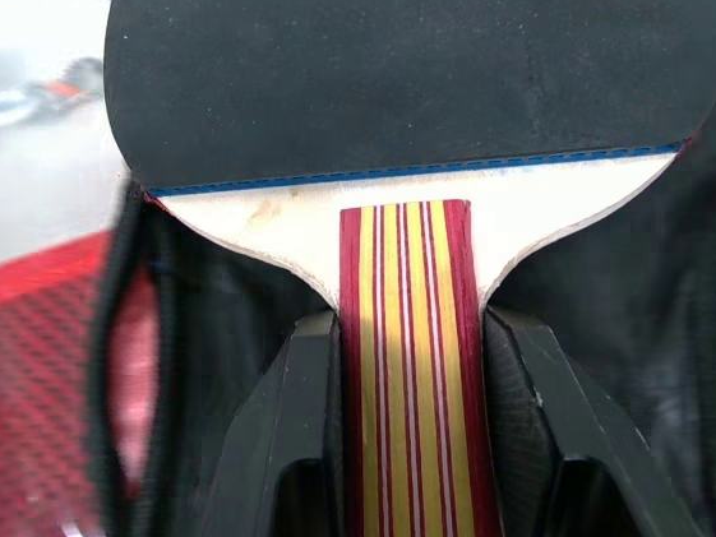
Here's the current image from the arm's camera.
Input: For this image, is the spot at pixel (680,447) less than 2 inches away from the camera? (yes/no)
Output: No.
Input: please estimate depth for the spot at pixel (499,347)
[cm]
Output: The camera is 8.0 centimeters from the spot at pixel (499,347).
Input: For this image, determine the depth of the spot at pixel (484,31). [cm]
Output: The camera is 11.3 centimeters from the spot at pixel (484,31).
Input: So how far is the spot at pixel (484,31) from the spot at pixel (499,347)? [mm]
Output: Around 74 millimeters.
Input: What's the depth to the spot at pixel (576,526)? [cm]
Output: I'd say 6.2 centimeters.
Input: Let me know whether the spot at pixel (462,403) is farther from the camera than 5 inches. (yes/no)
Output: No.
